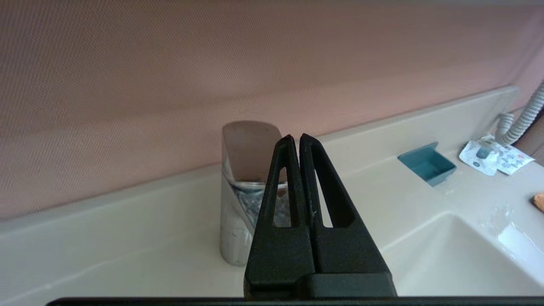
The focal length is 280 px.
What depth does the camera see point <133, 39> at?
20.4 cm.
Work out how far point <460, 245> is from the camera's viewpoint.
36.9 cm.
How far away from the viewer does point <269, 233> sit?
8.0 cm.
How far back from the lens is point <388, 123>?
41.3 cm.
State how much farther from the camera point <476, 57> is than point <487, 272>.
9.3 cm.
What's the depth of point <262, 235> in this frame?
8.0 cm.
